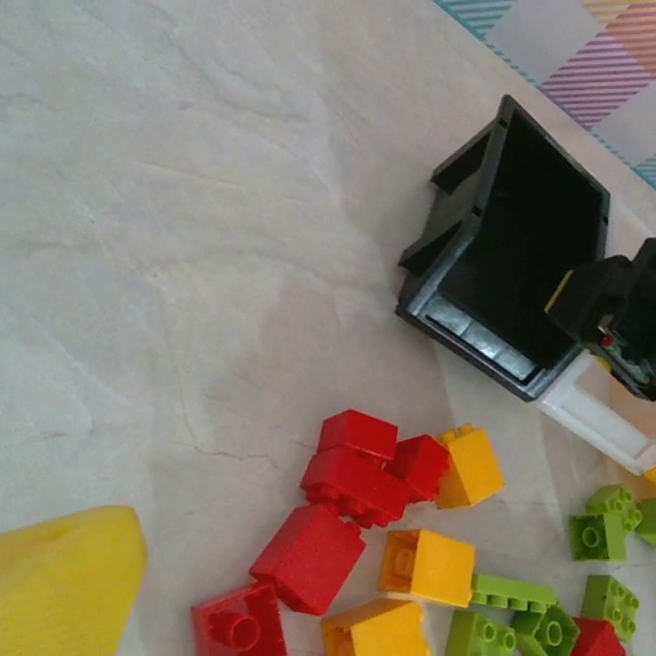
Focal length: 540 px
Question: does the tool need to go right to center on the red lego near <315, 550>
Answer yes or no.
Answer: No.

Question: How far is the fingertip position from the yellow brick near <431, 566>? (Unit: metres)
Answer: Roughly 0.204 metres.

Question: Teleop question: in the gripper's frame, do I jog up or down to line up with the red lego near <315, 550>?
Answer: Down.

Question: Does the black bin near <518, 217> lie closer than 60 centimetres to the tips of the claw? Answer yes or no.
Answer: Yes.

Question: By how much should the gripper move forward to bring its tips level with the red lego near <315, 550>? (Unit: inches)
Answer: Roughly 4.3 inches.

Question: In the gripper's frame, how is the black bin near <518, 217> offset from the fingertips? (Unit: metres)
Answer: Right: 0.093 metres; down: 0.039 metres; forward: 0.370 metres.

